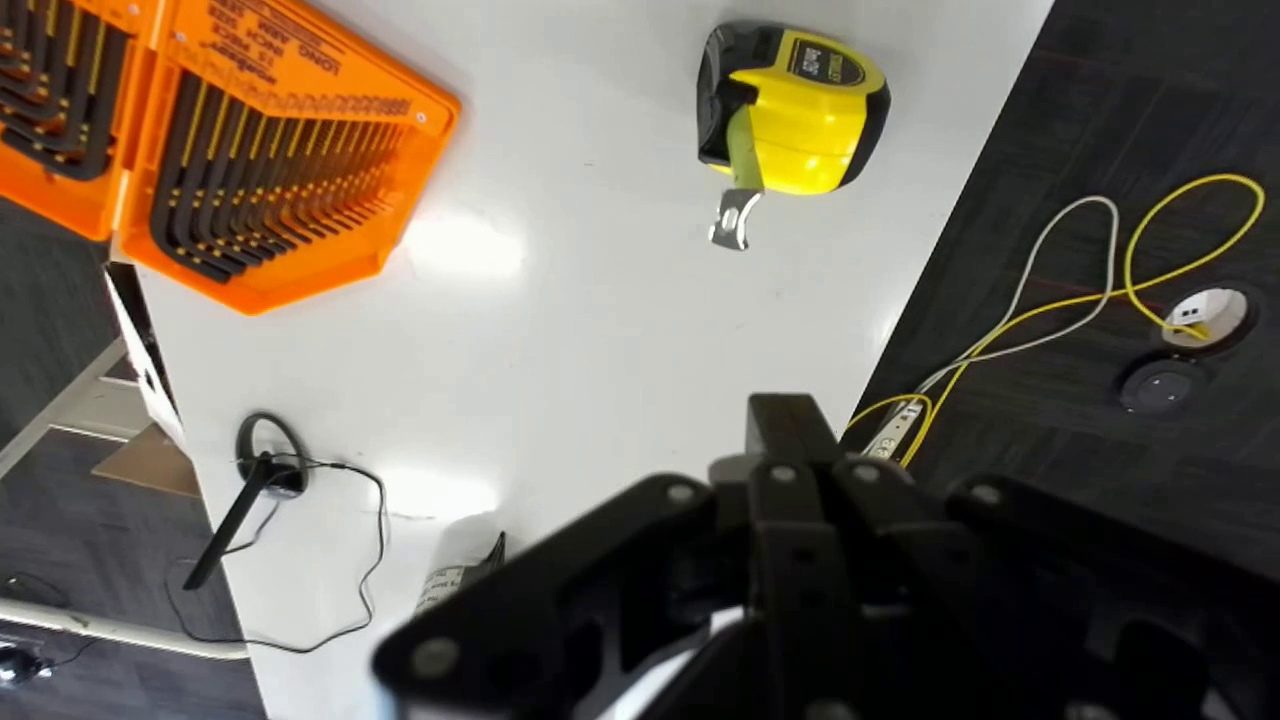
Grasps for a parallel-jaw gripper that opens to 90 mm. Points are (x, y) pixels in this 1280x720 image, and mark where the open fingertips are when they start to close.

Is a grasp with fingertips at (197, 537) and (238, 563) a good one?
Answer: Yes

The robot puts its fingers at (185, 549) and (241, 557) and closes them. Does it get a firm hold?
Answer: Yes

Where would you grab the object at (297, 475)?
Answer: [[190, 548], [233, 566]]

